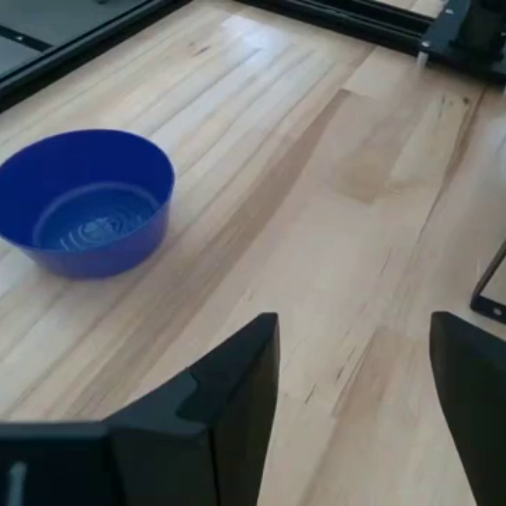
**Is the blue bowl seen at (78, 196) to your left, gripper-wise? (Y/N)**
Y

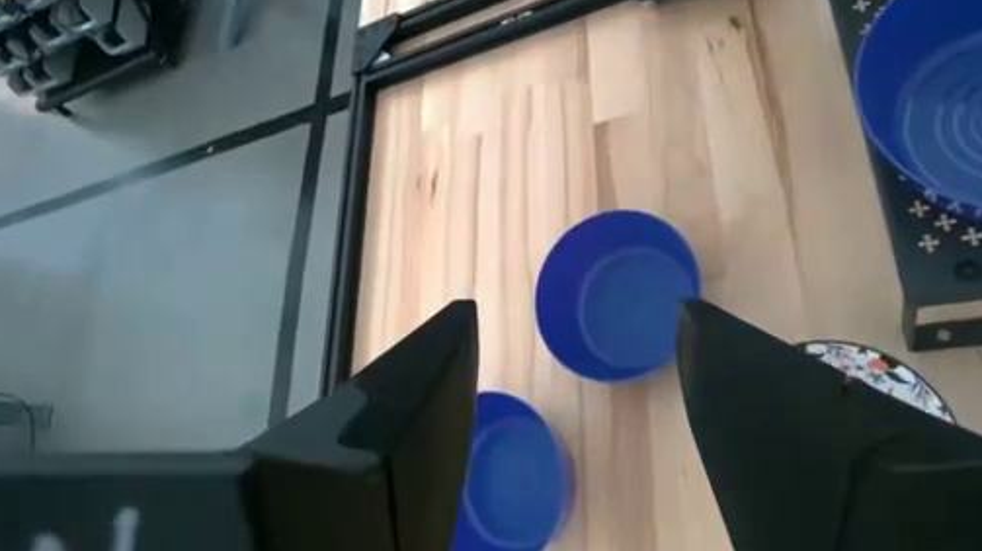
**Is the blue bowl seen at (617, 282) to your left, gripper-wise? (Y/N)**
N

